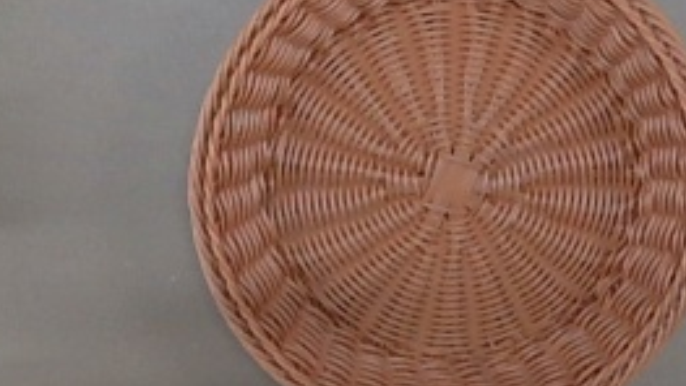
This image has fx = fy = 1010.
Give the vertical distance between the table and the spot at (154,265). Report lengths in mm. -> 0 millimetres
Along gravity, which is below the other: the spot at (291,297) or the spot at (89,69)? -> The spot at (89,69)
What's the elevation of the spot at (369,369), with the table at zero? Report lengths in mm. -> 29 millimetres
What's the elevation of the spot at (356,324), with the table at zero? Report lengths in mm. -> 16 millimetres
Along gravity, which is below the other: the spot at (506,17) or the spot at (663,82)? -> The spot at (506,17)
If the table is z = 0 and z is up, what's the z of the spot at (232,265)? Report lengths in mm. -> 47 millimetres
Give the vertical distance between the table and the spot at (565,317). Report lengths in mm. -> 18 millimetres
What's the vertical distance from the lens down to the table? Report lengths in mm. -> 612 millimetres
